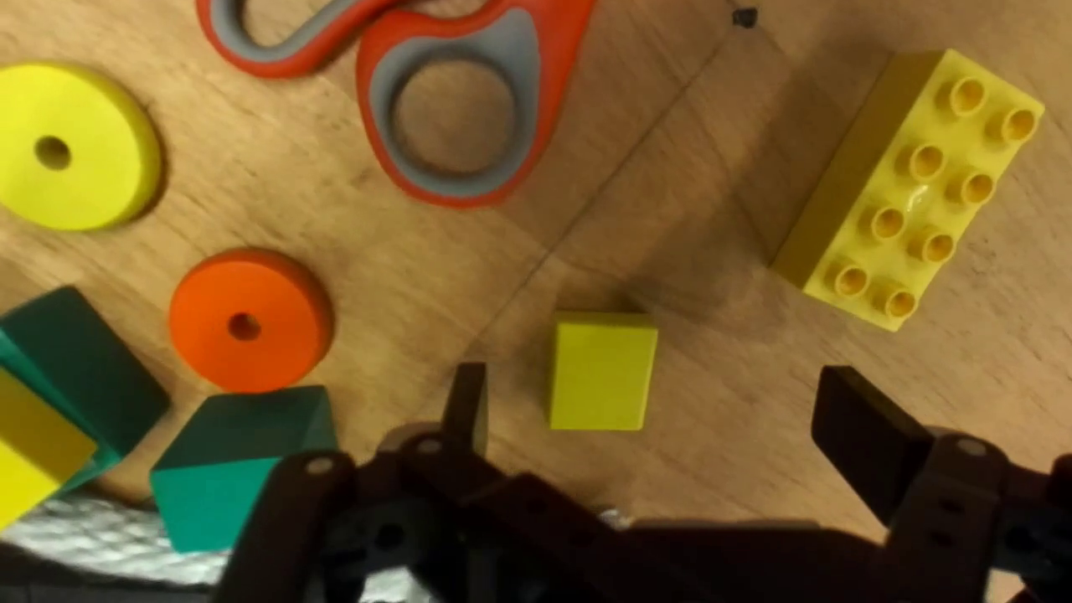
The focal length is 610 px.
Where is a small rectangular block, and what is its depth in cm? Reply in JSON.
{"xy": [600, 373], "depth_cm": 16.9}
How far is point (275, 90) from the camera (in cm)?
14.5
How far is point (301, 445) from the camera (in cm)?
14.6
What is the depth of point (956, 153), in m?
0.150
